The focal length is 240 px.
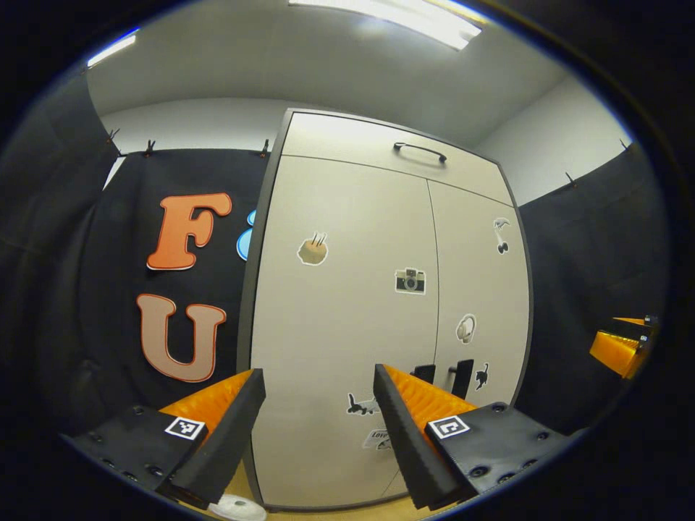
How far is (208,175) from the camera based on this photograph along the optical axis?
691 mm

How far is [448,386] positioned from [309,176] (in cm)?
42.8

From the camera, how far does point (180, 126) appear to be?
1.02 meters

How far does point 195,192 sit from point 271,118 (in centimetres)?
110.0

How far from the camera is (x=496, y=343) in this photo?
0.33m

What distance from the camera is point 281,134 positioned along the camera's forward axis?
1.128ft

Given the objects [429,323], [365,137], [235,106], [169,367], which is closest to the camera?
[429,323]

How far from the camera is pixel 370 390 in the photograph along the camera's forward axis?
26.3 centimetres

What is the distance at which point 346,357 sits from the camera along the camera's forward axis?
0.27 metres

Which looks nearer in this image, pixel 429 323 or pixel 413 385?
pixel 413 385

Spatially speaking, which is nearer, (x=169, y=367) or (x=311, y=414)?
(x=311, y=414)

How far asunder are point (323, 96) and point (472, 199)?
6.133ft

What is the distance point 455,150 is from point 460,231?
253 millimetres

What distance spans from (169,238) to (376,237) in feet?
2.20

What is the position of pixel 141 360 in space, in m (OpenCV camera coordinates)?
(-0.654, 0.379, 0.456)

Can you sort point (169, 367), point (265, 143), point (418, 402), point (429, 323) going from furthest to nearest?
point (265, 143), point (169, 367), point (429, 323), point (418, 402)

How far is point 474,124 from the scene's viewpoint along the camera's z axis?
1.69 metres

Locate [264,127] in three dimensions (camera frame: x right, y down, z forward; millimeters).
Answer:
(-527, -1036, 1259)

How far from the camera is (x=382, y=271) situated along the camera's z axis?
0.31 m

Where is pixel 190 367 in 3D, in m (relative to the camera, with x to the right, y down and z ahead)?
(-0.474, 0.385, 0.521)

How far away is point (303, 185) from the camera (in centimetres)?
32.0

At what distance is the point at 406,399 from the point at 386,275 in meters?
0.22

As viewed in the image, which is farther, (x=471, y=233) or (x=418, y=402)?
(x=471, y=233)
